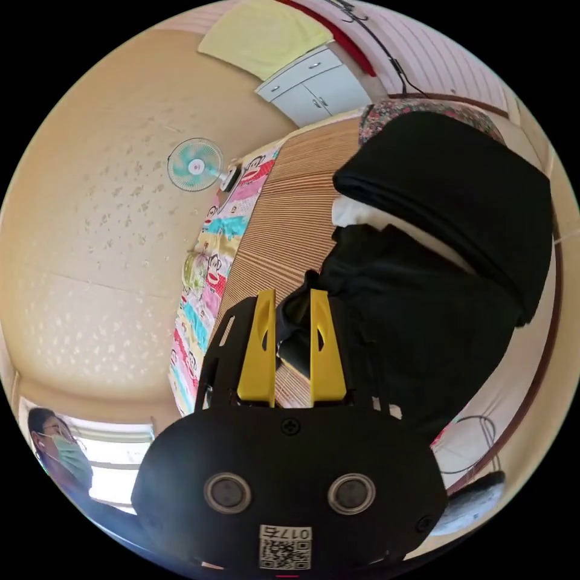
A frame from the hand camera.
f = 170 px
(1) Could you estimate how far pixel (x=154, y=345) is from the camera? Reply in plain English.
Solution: About 1.48 m.
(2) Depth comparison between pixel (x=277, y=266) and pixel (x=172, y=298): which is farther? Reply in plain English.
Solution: Farther: pixel (x=172, y=298)
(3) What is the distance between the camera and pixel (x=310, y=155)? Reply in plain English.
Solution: 0.56 m, roughly.
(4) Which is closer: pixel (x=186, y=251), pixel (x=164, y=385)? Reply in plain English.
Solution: Pixel (x=186, y=251) is the nearer one.
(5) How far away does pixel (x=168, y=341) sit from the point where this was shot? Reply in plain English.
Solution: Its depth is about 1.57 m.
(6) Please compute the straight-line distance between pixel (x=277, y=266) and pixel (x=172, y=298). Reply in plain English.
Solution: Straight line: 1.45 m.
